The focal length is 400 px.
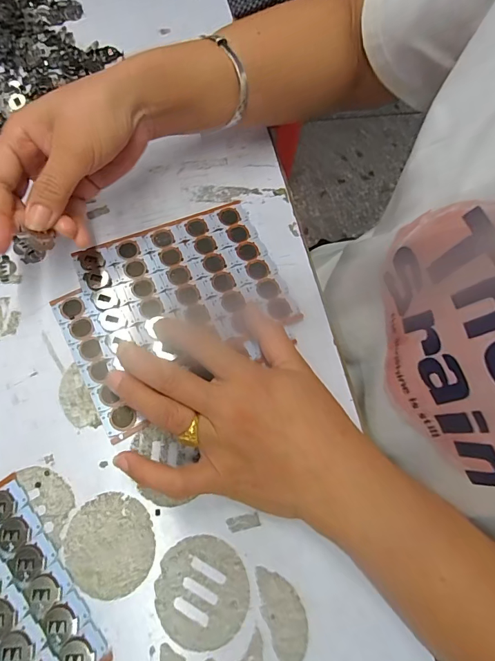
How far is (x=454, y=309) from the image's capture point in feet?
0.721

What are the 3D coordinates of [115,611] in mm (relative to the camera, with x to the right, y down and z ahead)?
(-79, 160, 236)

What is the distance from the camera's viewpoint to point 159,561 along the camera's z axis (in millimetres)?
248

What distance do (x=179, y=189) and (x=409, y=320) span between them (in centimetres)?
21.7

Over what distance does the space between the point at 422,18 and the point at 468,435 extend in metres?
0.265

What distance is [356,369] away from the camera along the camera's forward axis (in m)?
0.343

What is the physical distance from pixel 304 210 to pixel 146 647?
1.292 meters

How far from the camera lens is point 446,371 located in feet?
0.764

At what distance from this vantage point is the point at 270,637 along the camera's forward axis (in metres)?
0.249

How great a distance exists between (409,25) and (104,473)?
0.366m

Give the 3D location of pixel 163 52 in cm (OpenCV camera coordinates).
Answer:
(-6.1, -19.9, 26.1)

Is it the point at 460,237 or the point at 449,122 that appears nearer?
the point at 460,237

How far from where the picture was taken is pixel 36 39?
36.7 cm

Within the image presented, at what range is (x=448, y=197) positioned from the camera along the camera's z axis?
0.218m

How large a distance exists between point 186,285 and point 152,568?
0.616 feet

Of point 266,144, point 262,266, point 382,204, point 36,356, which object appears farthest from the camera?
point 382,204

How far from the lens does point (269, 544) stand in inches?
10.39

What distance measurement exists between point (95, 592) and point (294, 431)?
15.0cm

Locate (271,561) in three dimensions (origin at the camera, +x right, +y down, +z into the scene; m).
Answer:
(0.011, 0.138, 0.261)

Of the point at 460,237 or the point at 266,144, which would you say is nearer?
the point at 460,237

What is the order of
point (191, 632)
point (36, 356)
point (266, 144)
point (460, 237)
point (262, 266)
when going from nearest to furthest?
point (460, 237) < point (191, 632) < point (36, 356) < point (262, 266) < point (266, 144)

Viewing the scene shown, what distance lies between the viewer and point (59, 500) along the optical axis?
0.248 metres

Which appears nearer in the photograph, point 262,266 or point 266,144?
point 262,266
